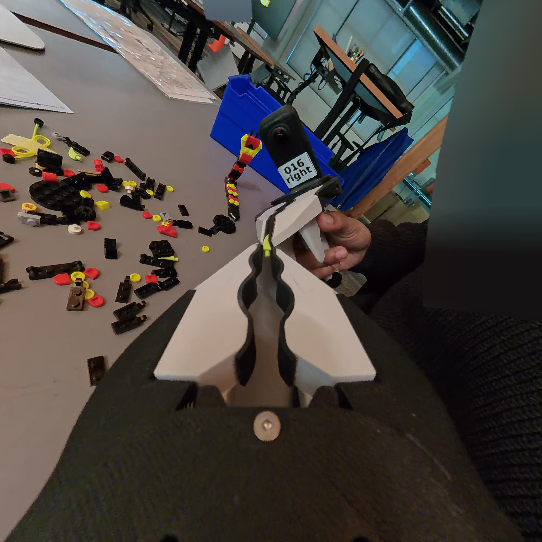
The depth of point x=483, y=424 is 142mm.
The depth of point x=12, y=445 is 107mm.
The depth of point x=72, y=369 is 135mm.
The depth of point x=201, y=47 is 2532mm.
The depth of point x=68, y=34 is 358mm.
